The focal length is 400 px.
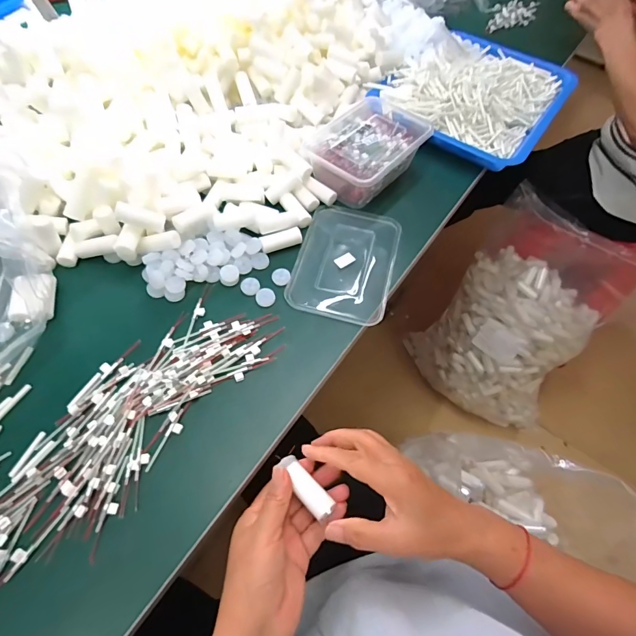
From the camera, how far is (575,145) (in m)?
1.043

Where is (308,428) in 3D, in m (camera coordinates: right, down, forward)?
(-0.015, 0.179, 0.638)

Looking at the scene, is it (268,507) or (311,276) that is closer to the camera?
(268,507)

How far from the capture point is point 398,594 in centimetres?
32.8

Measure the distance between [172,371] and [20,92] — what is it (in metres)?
0.493

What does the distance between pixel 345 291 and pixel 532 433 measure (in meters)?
0.923

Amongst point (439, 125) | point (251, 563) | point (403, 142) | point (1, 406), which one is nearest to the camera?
point (251, 563)

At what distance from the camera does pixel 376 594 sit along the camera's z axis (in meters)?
0.335

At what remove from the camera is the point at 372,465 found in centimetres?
33.0

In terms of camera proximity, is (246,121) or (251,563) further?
(246,121)

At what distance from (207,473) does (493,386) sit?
823 mm

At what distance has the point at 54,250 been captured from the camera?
0.451 metres

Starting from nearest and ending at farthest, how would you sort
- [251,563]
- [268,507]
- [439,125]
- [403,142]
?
[251,563]
[268,507]
[403,142]
[439,125]

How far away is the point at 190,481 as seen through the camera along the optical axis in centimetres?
34.5

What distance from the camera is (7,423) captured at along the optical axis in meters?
0.359

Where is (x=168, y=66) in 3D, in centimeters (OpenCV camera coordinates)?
(-20.7, -34.9, 55.0)

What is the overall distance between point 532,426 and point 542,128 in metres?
0.807

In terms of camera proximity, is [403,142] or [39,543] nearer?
[39,543]

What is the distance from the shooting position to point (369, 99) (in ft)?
1.986

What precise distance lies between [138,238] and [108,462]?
23.2 centimetres

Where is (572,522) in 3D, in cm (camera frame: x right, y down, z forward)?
(40.6, 32.6, 63.1)

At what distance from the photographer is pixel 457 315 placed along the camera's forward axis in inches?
39.97

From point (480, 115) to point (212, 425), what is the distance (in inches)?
23.71
